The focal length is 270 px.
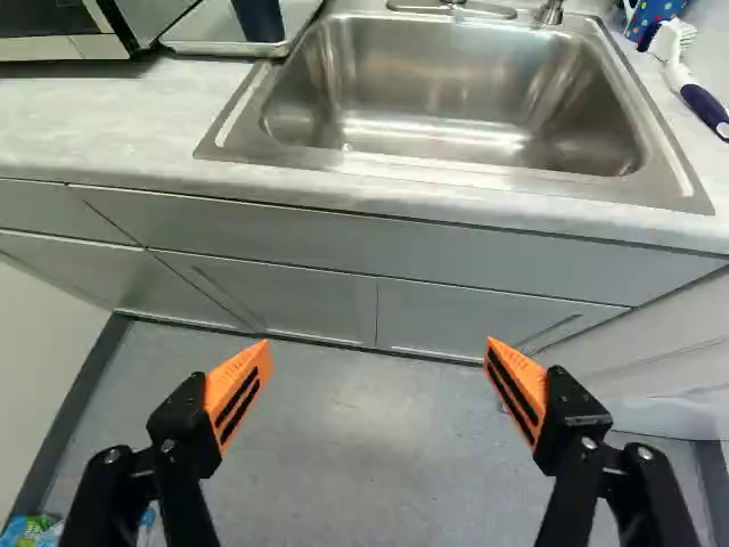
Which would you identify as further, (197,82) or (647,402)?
(647,402)

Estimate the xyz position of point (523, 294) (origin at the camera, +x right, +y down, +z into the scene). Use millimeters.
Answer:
(259, 19, 475)

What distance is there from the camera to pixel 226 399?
129mm

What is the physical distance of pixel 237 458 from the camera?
0.886m

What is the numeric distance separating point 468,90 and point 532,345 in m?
0.638

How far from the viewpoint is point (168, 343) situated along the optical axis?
1045 millimetres

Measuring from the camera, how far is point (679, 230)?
11.53 inches

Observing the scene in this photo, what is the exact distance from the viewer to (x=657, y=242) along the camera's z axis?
0.311m

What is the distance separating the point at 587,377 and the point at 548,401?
0.626 meters

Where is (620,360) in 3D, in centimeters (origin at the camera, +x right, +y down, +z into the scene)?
(46.0, 14.4, 50.3)

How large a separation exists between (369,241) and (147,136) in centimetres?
32.5

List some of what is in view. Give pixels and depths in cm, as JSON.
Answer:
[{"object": "dark cup", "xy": [260, 18], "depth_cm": 42.9}, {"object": "steel sink", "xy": [456, 171], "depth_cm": 32.1}, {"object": "tray", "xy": [211, 27], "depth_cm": 51.2}]

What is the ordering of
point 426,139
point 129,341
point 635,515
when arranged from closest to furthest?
point 635,515 → point 426,139 → point 129,341

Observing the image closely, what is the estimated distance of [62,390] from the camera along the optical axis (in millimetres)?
888

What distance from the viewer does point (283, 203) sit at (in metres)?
0.339

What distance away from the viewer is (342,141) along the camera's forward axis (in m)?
0.646

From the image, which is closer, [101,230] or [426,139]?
[101,230]

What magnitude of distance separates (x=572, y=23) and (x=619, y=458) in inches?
30.39
